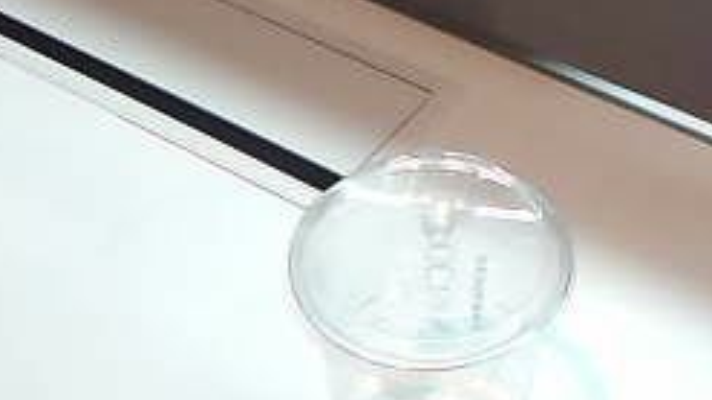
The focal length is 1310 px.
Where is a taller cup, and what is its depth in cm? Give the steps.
Position in the image: (433, 260)
Edges: (330, 381), (553, 314)
Span in the image = sqrt((553 - 330)**2 + (381 - 314)**2) = 233 px
Actual span ~ 7.9 cm
Depth = focal length * actual span / span in the image = 1310 * 7.9 / 233 = 44.4 cm
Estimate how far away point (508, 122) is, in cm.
71.0
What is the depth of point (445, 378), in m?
0.424
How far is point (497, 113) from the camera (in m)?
0.716
